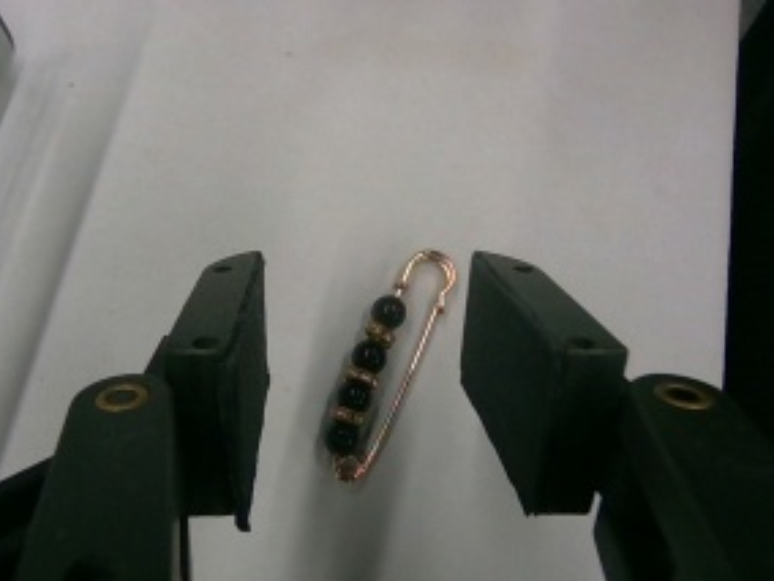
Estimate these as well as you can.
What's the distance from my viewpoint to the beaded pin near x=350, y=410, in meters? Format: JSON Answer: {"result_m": 0.126}
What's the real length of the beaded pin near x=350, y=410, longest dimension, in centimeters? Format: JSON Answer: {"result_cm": 5.6}
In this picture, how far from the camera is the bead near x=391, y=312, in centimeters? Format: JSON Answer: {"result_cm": 13.2}
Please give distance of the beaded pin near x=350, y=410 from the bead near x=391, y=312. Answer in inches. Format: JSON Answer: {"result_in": 0.9}
